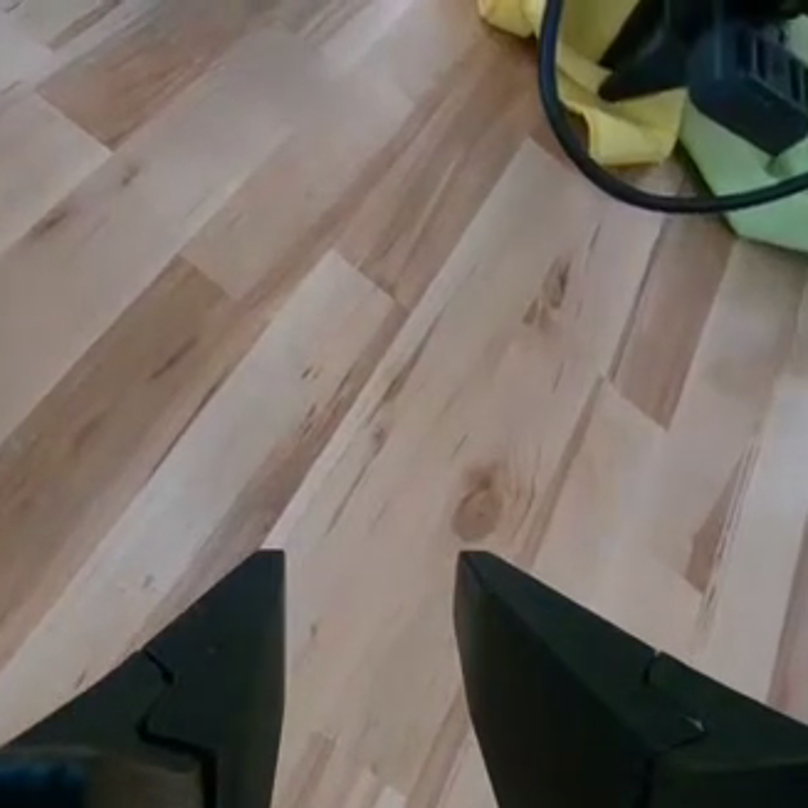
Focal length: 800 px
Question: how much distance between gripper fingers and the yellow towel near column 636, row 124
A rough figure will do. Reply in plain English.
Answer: Distance from the claw tips to the yellow towel near column 636, row 124 is estimated at 40 cm.

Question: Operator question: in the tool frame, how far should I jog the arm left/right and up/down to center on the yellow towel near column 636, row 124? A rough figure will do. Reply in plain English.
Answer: The in-plane displacement from the gripper axis to the yellow towel near column 636, row 124 amounts to 16 cm right and 7 cm up.

